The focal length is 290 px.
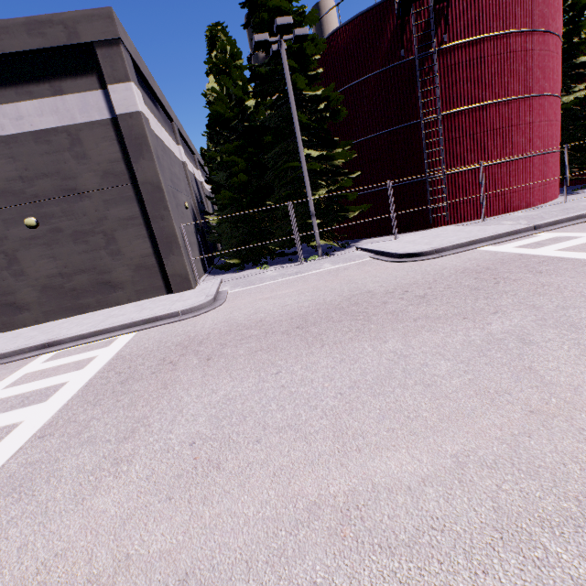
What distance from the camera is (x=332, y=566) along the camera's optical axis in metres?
2.13

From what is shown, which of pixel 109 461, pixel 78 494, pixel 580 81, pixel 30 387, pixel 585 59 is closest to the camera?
pixel 78 494

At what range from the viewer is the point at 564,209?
1479cm

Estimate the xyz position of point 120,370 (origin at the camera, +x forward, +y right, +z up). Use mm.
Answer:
(6590, -3882, -1740)

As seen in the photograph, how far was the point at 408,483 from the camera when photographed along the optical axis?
2621 mm

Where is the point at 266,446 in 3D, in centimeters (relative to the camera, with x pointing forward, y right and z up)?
(342, -30, -179)

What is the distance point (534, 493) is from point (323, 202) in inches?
600

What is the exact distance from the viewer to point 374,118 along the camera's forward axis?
17328 millimetres

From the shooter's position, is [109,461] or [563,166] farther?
[563,166]

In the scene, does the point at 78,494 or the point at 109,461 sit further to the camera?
the point at 109,461

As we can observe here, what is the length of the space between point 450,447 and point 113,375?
254 inches

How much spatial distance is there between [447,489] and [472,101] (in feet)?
64.9

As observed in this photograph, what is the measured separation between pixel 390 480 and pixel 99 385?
19.4 ft

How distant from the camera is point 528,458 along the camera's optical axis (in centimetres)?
262

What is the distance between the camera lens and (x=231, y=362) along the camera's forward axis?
5812 millimetres

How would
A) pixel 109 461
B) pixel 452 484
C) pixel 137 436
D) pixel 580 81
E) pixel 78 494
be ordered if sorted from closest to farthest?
pixel 452 484 → pixel 78 494 → pixel 109 461 → pixel 137 436 → pixel 580 81

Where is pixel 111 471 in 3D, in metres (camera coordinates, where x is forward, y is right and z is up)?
(3.56, -2.21, -2.16)

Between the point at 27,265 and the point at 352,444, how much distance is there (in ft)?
50.1

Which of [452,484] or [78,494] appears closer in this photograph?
[452,484]

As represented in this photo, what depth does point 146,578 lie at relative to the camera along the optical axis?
2.32 meters

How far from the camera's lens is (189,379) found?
17.9 ft

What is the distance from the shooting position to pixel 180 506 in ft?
9.44

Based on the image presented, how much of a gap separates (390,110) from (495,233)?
1005cm
